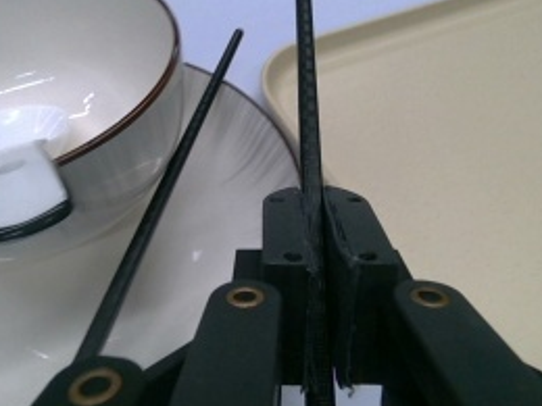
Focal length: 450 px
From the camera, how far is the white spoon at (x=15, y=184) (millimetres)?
87 millimetres

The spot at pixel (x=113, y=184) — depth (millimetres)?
125 millimetres

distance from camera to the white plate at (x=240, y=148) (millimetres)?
188 millimetres

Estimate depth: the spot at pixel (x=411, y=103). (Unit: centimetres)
22.8 centimetres

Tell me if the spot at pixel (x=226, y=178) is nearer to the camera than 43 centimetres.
Yes

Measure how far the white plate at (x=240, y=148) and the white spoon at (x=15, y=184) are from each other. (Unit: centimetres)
10.9 centimetres

